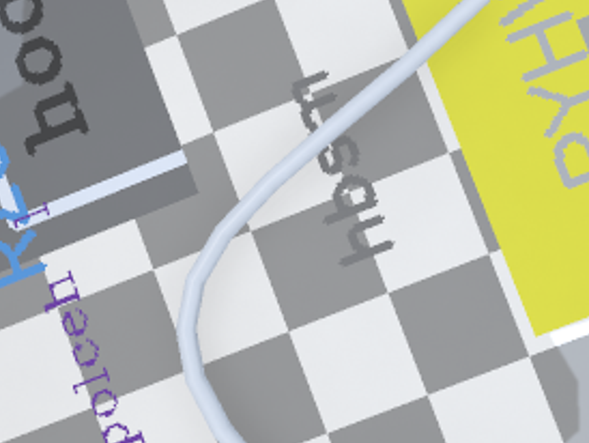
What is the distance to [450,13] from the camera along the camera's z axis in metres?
0.25

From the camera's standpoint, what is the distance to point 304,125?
260 millimetres

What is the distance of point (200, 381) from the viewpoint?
0.26 metres

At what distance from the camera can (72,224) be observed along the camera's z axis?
272 millimetres

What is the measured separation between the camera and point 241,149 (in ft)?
0.86

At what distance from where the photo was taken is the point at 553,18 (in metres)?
0.25
